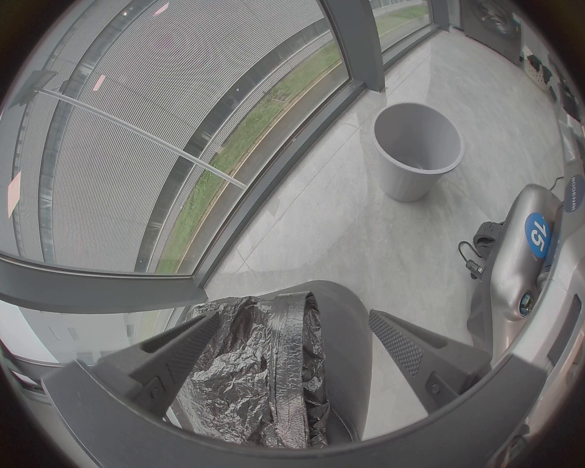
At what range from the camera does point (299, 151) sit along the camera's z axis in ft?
2.078

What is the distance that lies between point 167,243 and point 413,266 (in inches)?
37.26

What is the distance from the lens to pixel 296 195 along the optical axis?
2.103 ft

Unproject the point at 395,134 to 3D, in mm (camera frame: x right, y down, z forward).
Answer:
(303, -296, 365)

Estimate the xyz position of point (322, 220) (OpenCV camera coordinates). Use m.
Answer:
(0.112, -0.053, 0.578)

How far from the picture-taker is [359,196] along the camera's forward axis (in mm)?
530

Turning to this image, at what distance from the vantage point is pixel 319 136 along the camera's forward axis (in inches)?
24.95

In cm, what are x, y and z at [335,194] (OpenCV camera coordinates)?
(16.1, -15.3, 57.1)

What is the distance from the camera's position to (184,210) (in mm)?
555

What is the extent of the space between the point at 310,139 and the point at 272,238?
46.1 centimetres

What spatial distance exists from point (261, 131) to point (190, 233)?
53.7 centimetres

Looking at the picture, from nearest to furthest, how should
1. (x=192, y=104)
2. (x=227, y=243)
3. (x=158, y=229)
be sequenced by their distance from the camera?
1. (x=192, y=104)
2. (x=158, y=229)
3. (x=227, y=243)

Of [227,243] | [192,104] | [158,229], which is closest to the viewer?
[192,104]

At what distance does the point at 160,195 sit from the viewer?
448 millimetres

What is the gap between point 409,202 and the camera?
1.484ft

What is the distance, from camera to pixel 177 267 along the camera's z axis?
2.287ft

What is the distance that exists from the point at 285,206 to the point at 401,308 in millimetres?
567

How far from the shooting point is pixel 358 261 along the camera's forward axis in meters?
0.503

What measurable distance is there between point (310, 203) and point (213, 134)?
0.435 meters

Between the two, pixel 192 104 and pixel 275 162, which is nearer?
pixel 192 104

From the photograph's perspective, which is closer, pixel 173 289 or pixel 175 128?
pixel 175 128

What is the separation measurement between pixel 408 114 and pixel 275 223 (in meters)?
0.596

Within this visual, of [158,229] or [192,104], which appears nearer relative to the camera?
[192,104]
